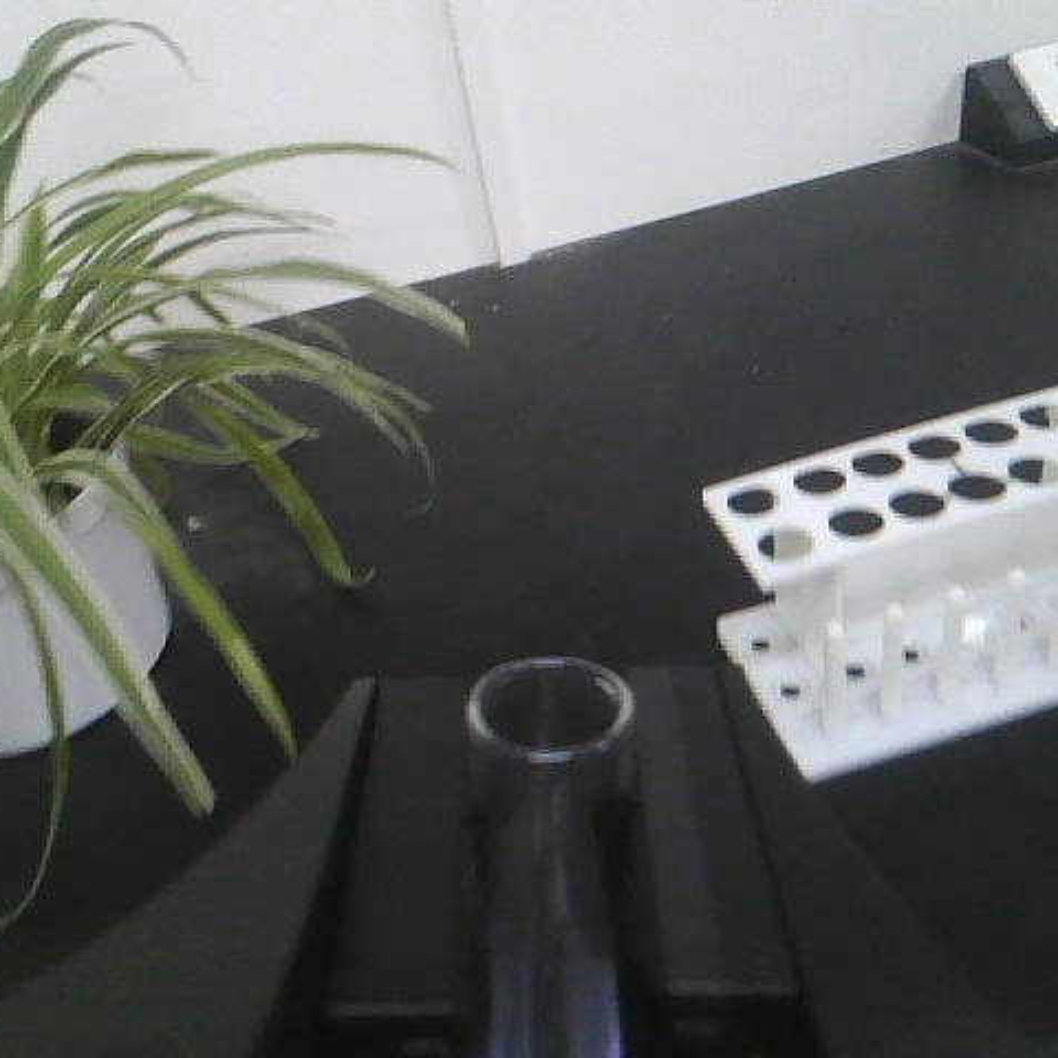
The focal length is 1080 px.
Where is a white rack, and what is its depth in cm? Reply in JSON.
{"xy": [966, 578], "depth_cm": 48.5}
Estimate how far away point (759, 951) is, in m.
0.076
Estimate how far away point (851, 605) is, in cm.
47.4
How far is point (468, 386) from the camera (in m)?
0.783
